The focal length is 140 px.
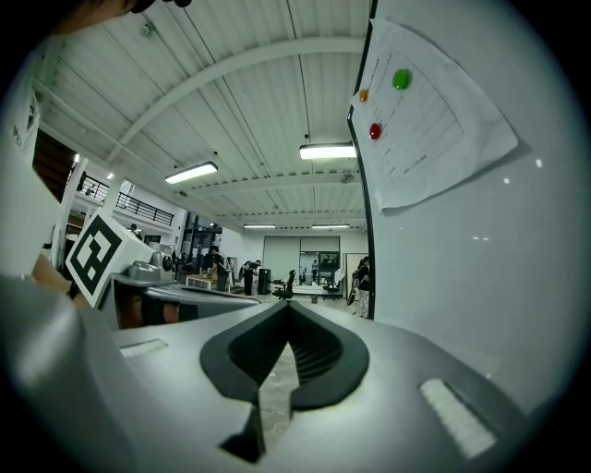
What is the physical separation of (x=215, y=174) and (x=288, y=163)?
147.0 cm

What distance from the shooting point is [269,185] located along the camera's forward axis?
2.554m

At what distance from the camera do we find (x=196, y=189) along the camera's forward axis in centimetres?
292.6

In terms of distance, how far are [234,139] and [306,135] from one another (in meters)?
1.003

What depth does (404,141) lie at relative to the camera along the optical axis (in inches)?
5.24

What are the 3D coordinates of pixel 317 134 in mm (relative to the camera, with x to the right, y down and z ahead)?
(318, -1297, 1588)

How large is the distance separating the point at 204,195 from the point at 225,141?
5.446 feet

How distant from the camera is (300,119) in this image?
138.6cm

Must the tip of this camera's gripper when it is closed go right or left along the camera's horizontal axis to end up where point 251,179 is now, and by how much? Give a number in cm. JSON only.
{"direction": "left", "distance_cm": 82.5}

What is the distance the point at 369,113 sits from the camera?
0.208 meters

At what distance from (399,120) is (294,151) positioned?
208.5 centimetres

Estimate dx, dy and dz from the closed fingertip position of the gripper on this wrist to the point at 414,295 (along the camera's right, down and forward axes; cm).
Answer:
(15.0, 2.0, 1.9)

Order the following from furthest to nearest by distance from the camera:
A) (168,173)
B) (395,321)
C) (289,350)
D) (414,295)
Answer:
1. (168,173)
2. (289,350)
3. (395,321)
4. (414,295)

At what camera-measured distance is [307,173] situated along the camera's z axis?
2.422 meters

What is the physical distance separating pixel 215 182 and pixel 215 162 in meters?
0.719

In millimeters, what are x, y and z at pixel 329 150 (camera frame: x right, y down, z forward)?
(420, -963, 1445)

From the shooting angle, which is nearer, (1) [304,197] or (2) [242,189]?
(2) [242,189]

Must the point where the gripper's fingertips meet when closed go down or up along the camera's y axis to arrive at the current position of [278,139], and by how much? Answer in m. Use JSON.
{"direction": "up", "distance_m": 1.348}

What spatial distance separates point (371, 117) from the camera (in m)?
0.205

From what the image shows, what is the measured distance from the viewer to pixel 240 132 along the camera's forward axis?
5.105 feet

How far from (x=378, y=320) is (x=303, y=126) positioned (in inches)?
77.13

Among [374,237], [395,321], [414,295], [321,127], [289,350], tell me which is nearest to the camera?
[414,295]

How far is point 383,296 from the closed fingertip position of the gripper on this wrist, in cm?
18.4

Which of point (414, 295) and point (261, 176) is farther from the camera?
point (261, 176)

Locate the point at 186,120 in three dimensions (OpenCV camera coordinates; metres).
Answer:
(-1.380, -1.458, 1.227)

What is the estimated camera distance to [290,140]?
67.84 inches
